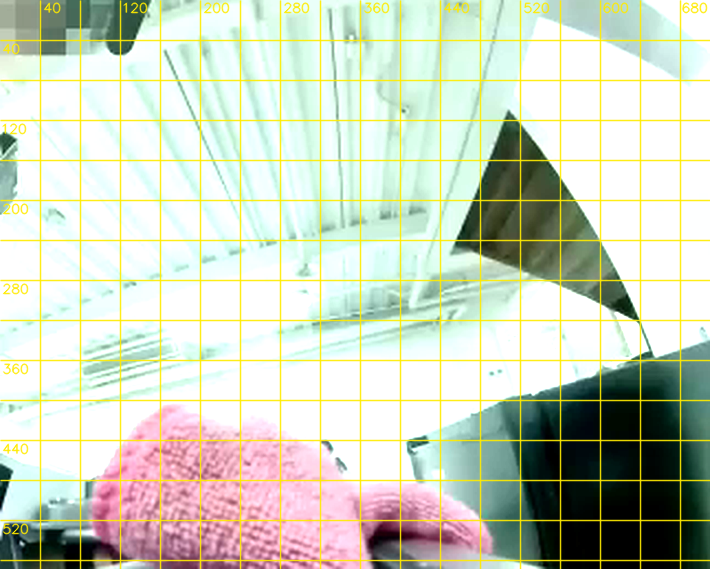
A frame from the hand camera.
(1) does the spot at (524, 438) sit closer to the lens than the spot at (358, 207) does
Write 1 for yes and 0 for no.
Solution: 1
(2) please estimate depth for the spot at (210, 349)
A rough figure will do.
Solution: Around 3.6 m
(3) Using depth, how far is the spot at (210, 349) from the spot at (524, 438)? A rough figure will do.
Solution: Around 3.9 m
